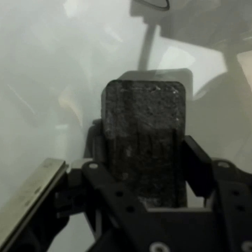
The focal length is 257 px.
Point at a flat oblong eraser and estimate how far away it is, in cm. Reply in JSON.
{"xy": [145, 105], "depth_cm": 16.4}
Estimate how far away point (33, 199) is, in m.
0.097
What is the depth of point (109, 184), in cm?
10.2
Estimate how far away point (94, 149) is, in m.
0.144
